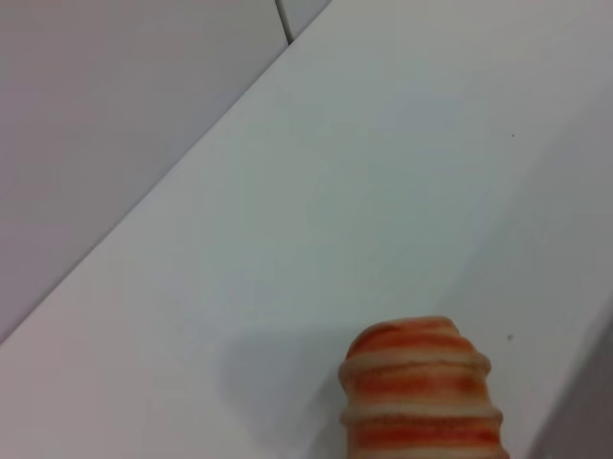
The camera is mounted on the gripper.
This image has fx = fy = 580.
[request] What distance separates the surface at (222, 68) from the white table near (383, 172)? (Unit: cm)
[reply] 11.4 centimetres
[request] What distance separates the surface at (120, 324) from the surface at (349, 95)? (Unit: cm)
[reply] 18.5 centimetres
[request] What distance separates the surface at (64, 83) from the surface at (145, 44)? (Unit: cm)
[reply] 4.6 centimetres
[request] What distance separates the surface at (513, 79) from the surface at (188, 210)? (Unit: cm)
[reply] 19.7 centimetres
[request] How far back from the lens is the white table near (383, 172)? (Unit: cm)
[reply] 31.8 centimetres
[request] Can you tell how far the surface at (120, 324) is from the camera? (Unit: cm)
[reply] 30.9 centimetres
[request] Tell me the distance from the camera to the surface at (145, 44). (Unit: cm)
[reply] 29.1 centimetres
